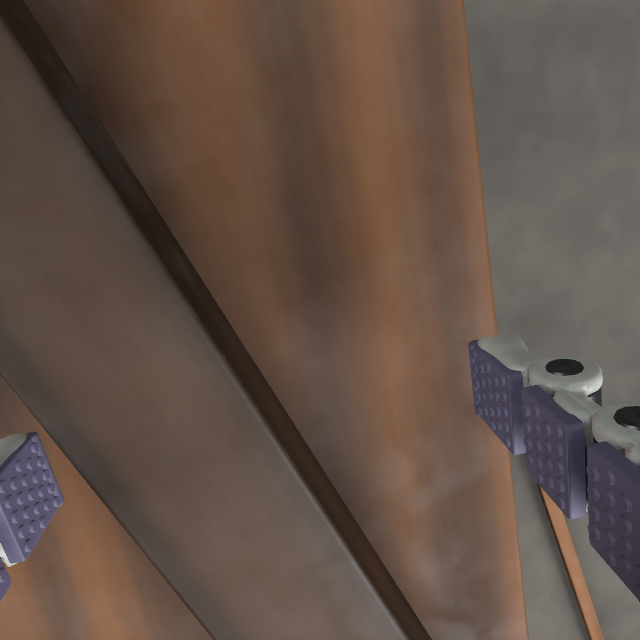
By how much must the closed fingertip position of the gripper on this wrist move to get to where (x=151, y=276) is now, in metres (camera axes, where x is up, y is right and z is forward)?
(0.038, -0.026, -0.017)

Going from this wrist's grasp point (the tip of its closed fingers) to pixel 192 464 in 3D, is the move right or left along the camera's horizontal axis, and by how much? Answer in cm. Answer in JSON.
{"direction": "left", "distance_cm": 1.9}

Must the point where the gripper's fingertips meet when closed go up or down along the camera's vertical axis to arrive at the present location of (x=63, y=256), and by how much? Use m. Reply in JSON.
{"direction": "up", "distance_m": 0.043}

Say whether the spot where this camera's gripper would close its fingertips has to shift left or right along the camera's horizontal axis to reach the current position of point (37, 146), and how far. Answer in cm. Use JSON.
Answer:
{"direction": "left", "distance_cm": 4.8}

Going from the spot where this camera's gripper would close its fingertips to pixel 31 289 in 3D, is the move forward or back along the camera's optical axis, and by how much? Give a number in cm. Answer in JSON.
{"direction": "back", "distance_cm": 1.9}

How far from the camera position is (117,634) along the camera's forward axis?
0.193m

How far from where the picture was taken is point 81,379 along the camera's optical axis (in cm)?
13.4

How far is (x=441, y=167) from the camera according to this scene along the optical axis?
0.535 feet

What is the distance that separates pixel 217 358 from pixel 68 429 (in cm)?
4.3

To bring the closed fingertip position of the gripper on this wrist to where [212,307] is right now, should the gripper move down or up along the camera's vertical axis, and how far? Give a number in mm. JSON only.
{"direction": "up", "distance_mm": 31}

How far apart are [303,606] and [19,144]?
0.474 ft

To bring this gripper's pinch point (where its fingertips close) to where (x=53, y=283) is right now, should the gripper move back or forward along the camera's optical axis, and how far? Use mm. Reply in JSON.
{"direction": "back", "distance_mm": 19}

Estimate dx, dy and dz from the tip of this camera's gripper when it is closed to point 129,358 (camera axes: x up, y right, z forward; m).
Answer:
(0.018, -0.033, -0.012)

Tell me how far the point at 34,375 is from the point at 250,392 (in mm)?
54

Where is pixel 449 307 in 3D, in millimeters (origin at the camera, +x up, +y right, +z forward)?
(4, 42, 175)

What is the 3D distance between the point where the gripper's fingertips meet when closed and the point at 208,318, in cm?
3.2

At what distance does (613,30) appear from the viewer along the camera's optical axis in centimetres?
56.2

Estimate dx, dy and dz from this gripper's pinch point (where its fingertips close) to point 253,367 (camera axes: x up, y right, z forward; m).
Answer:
(0.013, -0.005, 0.018)

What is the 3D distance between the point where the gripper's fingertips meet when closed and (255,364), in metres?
0.027

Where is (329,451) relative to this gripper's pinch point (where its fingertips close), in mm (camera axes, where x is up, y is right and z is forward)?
(-18, 19, 37)
